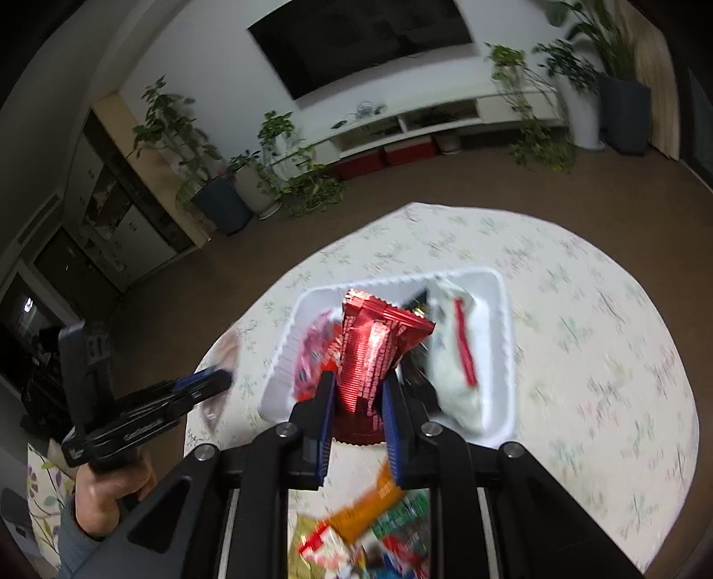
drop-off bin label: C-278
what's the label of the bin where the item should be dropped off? the drop-off bin is labelled C-278.
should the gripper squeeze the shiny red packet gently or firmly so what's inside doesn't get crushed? gently
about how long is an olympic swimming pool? an olympic swimming pool is 50 metres long.
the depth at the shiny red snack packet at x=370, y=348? about 11.6 centimetres
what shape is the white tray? rectangular with rounded corners
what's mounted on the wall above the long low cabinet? a black tv
